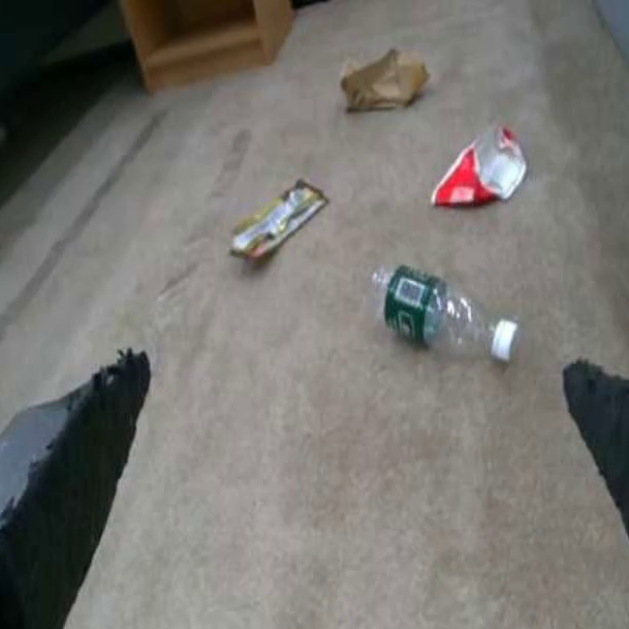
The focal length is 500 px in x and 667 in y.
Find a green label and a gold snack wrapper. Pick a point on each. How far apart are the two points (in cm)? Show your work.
Green label: pixel (411, 287), depth ~ 57.5 cm
Gold snack wrapper: pixel (266, 228), depth ~ 83.4 cm
Offset across the image ~ 21.8 cm
Depth offset = 83.4 - 57.5 = 25.9 cm
Distance = sqrt(offset across the image**2 + depth offset**2) = sqrt(21.8**2 + 25.9**2) = 33.9 cm
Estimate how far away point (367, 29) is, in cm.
139.1
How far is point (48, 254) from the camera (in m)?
1.023
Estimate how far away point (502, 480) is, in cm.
47.8
